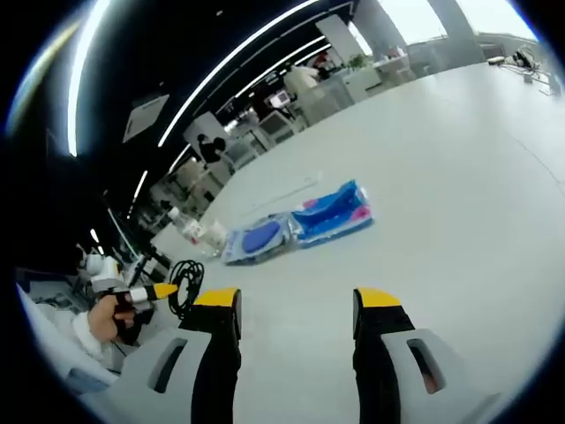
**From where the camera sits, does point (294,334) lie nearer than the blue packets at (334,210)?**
yes

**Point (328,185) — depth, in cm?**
roughly 40 centimeters

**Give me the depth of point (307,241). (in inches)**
roughly 12 inches

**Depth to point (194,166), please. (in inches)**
roughly 189 inches

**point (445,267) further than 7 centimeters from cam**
yes

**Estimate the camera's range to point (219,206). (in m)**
roughly 0.87 meters

